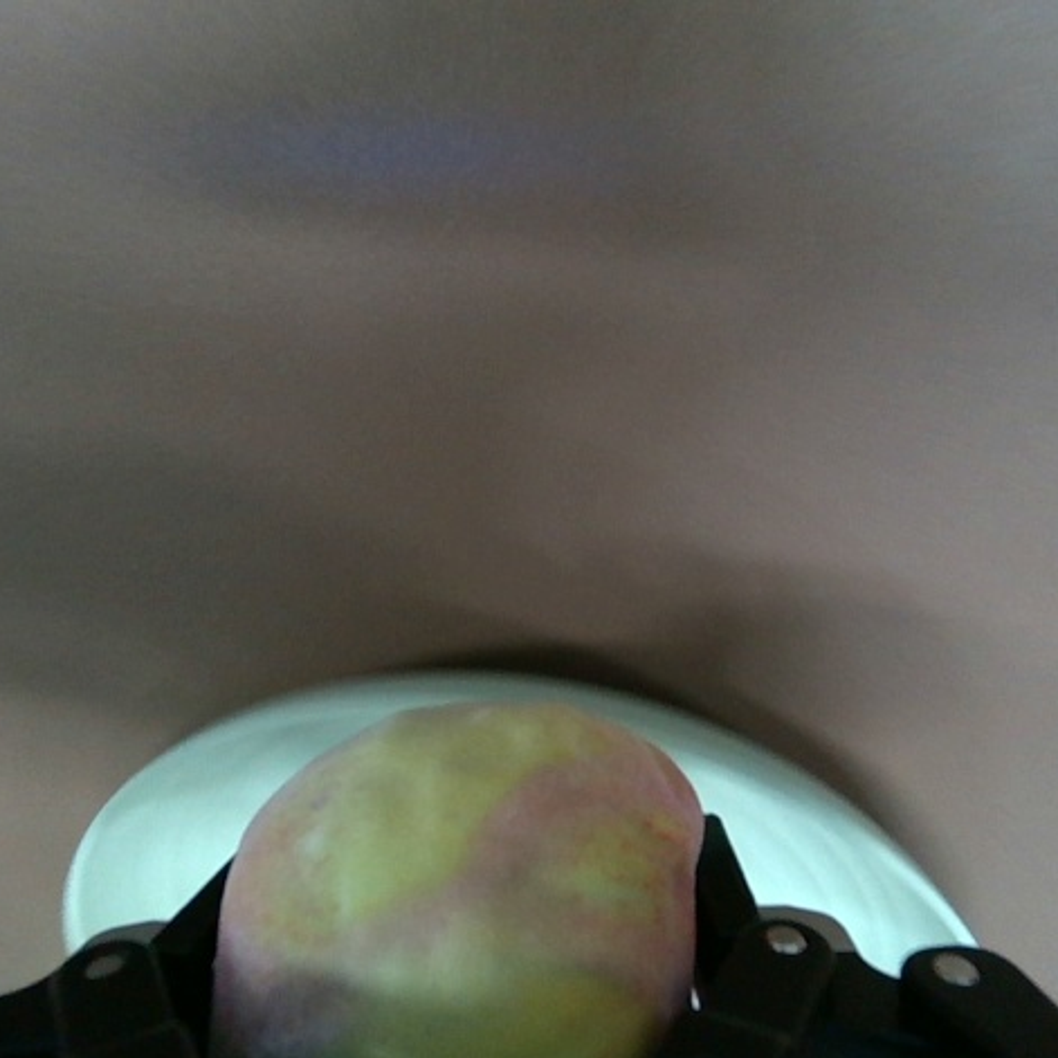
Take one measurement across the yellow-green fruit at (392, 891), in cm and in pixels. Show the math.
Real size ≈ 6.1 cm
Edge pixels: (227, 891), (692, 891)
Apparent size = 692 - 227 = 465 px
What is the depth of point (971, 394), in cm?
14.0
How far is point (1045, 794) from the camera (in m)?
0.181
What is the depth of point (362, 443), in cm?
16.2
